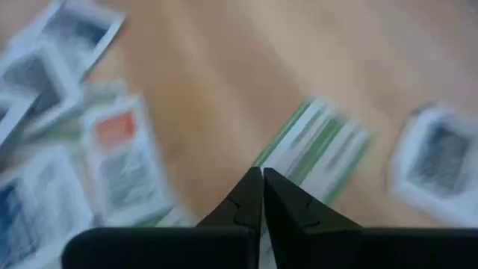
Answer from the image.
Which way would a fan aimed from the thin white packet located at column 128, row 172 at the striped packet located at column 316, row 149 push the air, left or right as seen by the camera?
right

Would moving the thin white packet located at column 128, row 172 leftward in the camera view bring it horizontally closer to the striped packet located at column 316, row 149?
no

